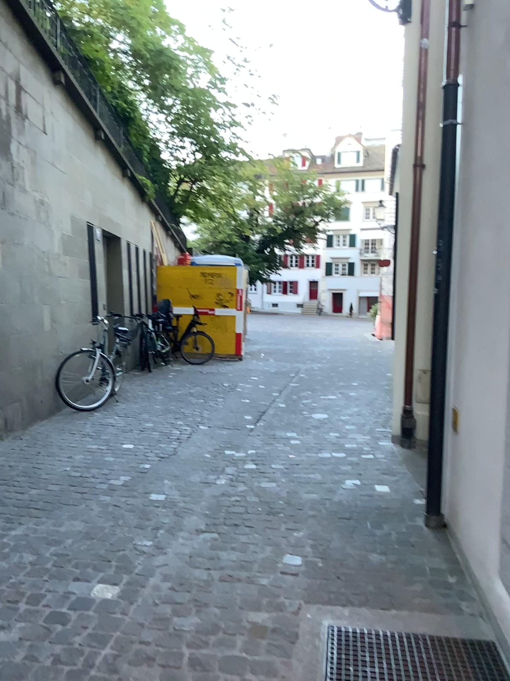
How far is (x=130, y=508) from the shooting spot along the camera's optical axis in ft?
11.5

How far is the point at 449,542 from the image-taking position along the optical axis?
10.0 ft

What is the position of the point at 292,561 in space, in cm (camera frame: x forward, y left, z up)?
(285, -19, -115)

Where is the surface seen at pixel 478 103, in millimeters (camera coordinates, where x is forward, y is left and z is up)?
(2715, -1075, 1098)

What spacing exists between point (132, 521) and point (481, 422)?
200cm

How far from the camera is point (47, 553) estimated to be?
285 cm

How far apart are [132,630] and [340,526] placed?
4.74ft

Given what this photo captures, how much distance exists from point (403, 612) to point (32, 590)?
1616 mm

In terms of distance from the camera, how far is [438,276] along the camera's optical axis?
322cm

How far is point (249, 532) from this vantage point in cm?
321

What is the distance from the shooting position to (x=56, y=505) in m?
3.49

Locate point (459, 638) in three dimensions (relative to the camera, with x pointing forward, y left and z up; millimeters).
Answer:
(2227, -809, -1200)

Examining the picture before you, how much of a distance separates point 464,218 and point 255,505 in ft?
7.02

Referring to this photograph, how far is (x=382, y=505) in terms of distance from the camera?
11.9 feet

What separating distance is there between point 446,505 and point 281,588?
3.86ft

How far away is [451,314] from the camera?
311 centimetres

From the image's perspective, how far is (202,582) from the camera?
103 inches
